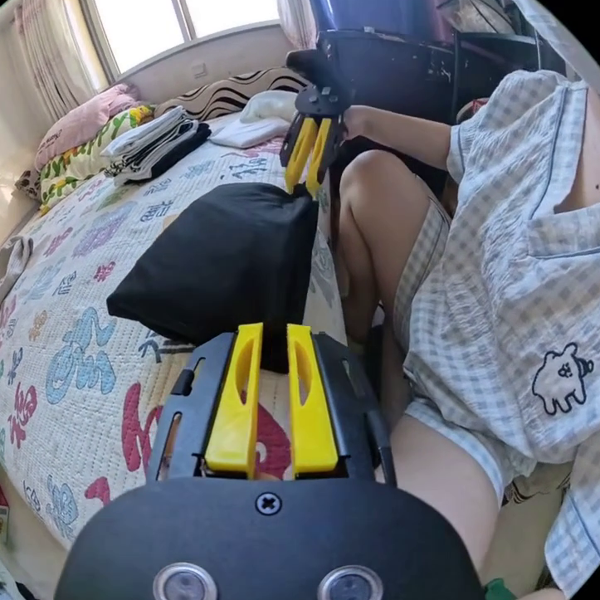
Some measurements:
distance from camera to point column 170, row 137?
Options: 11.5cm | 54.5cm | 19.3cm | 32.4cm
54.5cm
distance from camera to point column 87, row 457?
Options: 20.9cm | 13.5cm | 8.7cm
13.5cm
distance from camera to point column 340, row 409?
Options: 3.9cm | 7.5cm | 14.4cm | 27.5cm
7.5cm
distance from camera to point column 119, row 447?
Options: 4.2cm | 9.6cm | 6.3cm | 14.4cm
14.4cm
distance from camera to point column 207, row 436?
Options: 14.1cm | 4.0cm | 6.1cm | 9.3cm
6.1cm
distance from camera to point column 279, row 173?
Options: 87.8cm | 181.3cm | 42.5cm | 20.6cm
42.5cm
